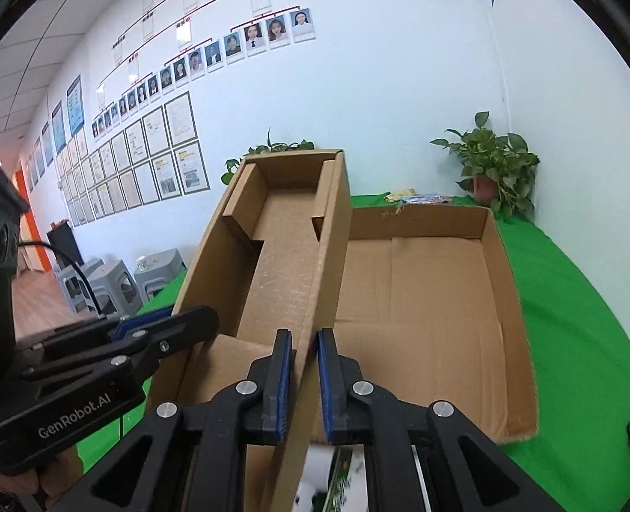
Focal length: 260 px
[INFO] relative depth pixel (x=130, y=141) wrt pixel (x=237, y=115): 0.9 ft
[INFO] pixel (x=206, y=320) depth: 0.5 ft
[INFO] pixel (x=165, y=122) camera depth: 4.7 ft
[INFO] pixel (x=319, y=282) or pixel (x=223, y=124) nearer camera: Pixel (x=319, y=282)
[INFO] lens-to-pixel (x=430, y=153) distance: 3.7 ft
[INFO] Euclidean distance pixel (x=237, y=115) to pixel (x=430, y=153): 3.4 ft
